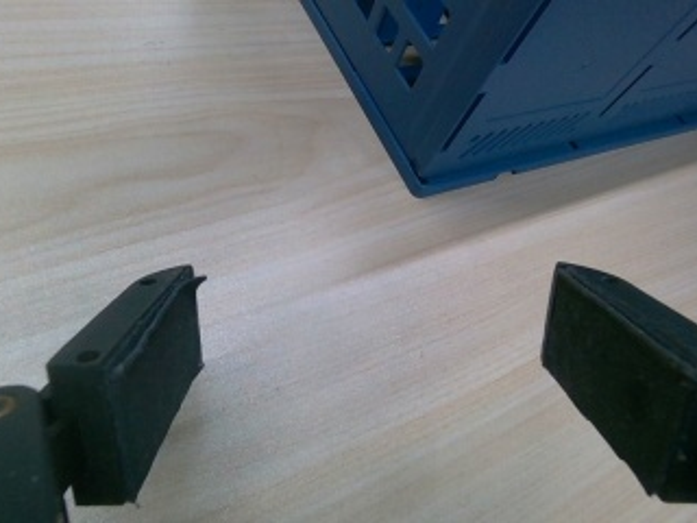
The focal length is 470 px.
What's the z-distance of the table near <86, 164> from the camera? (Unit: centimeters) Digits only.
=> 14.3
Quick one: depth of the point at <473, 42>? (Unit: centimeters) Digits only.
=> 13.3
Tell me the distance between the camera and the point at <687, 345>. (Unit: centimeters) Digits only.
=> 6.8
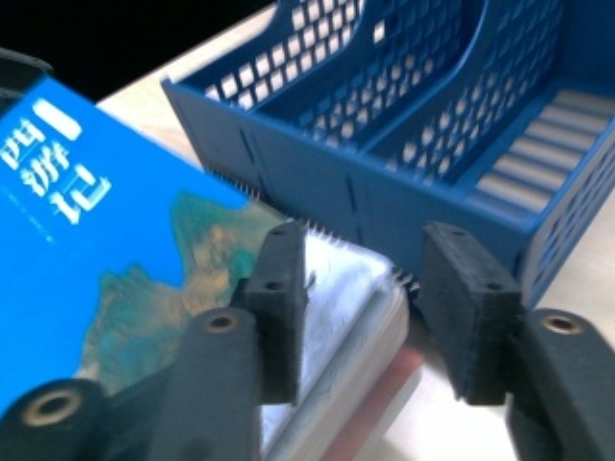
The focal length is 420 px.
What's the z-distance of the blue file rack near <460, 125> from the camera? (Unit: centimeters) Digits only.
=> 25.5
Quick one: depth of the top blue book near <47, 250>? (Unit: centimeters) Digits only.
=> 18.0
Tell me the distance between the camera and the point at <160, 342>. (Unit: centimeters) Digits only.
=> 13.4
